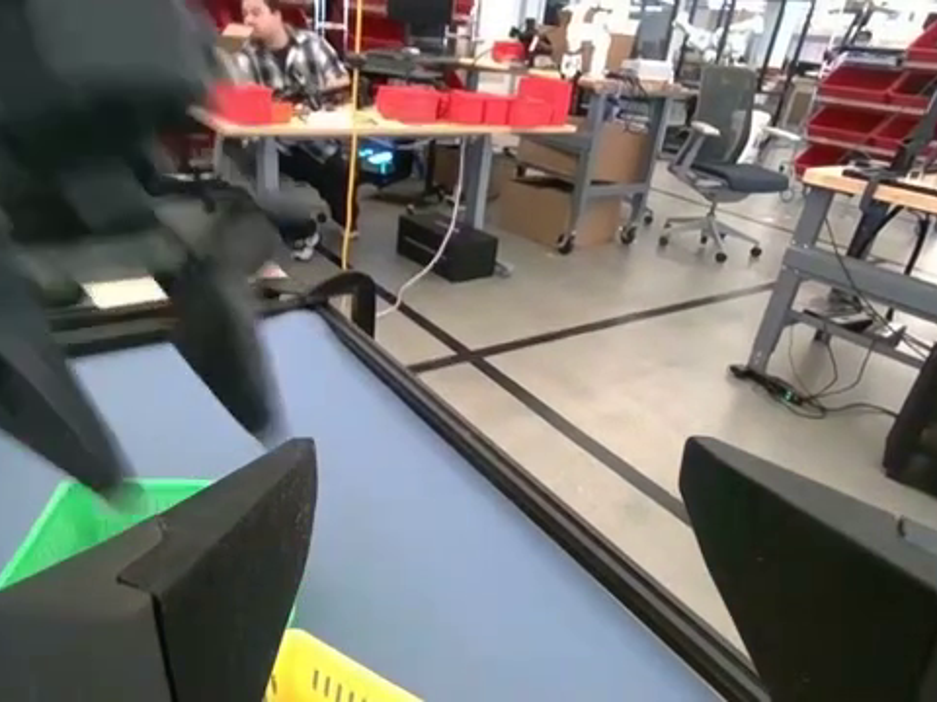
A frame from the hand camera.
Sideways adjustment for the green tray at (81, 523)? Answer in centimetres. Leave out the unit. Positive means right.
-22.9
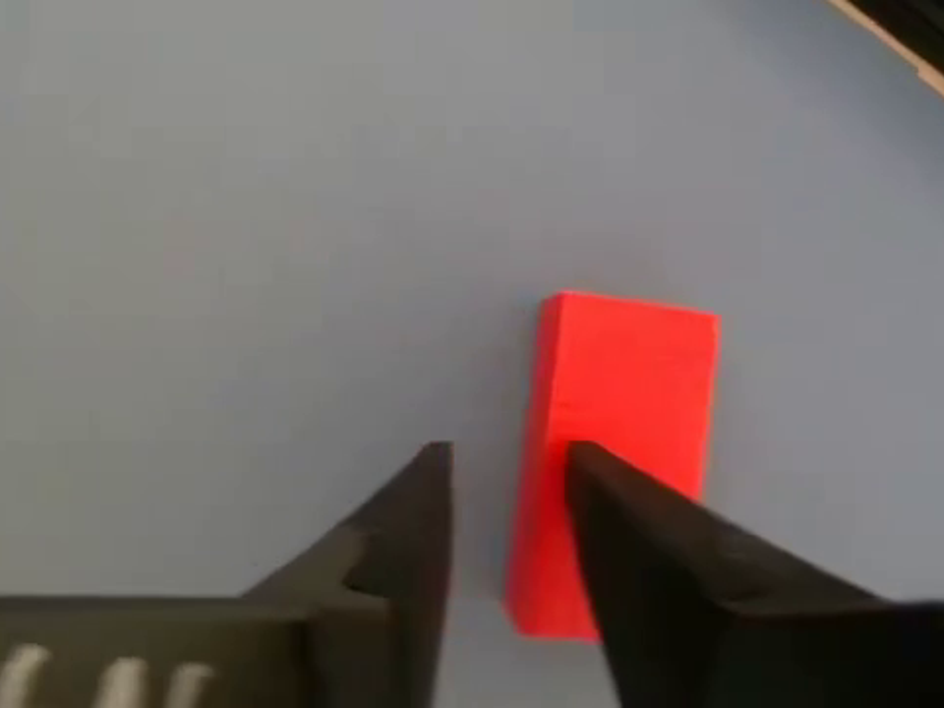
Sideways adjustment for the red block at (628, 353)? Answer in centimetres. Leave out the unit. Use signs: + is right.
1.8
